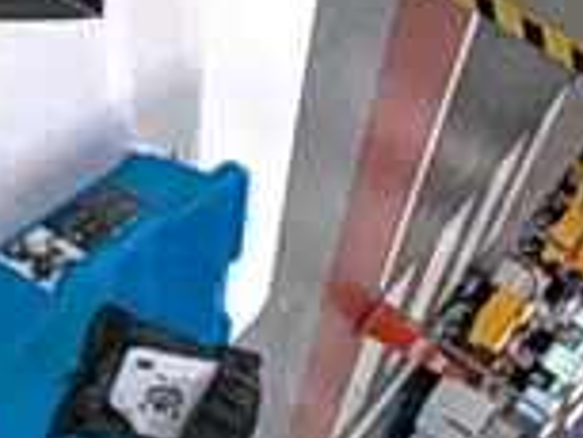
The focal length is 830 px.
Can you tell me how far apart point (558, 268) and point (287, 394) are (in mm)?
6423

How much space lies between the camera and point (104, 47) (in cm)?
51.1

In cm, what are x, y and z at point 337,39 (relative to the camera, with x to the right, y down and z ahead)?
(15.8, -58.6, 272.8)

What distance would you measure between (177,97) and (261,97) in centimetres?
11.8

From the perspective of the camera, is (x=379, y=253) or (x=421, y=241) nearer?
(x=379, y=253)

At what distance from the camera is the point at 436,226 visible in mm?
5780

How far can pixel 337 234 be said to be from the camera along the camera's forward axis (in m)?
3.96

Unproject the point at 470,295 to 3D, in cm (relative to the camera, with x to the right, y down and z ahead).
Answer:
(213.0, 90.3, 956.1)

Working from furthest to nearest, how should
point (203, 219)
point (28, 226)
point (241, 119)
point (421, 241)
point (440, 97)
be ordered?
point (421, 241) → point (440, 97) → point (241, 119) → point (203, 219) → point (28, 226)

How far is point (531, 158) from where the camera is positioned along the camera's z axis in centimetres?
783.3

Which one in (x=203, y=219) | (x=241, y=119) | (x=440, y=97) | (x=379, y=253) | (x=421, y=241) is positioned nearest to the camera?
(x=203, y=219)

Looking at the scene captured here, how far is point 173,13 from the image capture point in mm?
543

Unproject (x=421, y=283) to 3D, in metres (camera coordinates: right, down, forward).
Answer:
(1.074, 0.533, 6.685)

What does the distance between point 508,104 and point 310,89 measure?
3108 mm

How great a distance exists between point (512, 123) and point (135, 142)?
575.5 centimetres

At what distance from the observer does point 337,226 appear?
12.742 ft

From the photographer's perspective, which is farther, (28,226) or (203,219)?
(203,219)

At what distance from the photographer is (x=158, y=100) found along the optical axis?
0.58 m

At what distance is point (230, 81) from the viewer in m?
0.65

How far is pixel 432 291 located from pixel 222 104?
6.92 meters

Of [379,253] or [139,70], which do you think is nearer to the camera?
[139,70]

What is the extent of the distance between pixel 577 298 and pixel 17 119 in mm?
11207

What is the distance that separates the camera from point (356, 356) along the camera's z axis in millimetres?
5935
